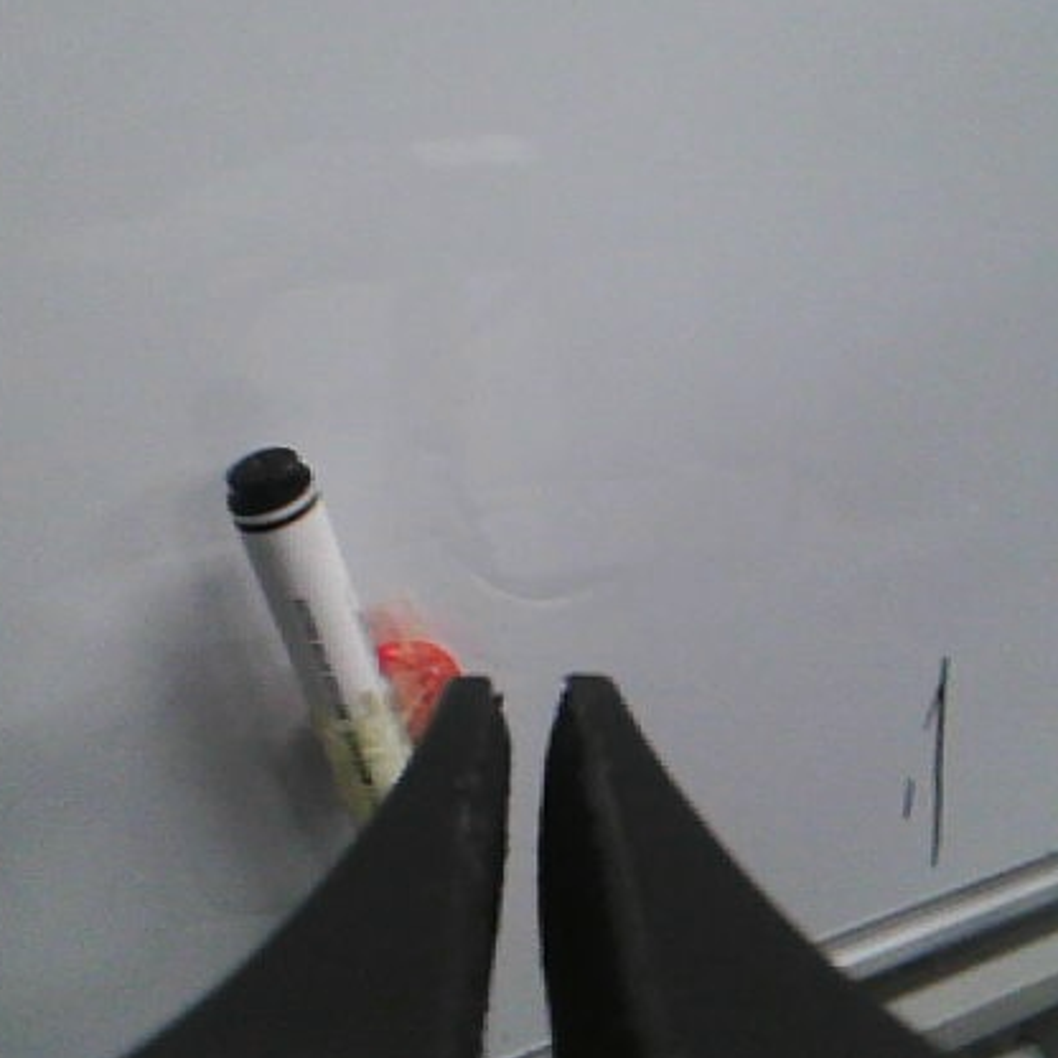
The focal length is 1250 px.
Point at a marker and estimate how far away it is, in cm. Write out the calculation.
Position in the image: (273, 499)
Endpoints: (285, 645), (359, 616)
Size in the image = √((359 - 285)² + (645 - 616)²) = 79 px
True size ≈ 1.4 cm
Distance = focal length · true size / size in the image = 1250 · 1.4 / 79 = 22.2 cm
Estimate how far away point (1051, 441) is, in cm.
31.6
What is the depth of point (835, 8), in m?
0.240
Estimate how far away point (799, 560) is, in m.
0.294
